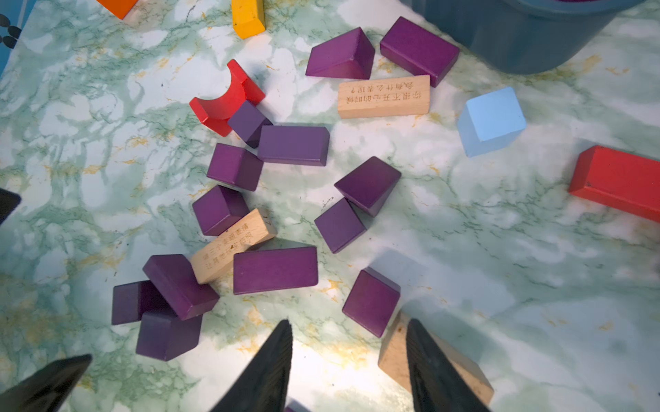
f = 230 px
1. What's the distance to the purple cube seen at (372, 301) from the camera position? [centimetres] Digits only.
15.0
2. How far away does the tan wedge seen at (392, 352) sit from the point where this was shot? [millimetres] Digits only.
142
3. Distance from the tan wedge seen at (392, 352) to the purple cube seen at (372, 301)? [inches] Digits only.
1.2
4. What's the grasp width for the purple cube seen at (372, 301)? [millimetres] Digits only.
29
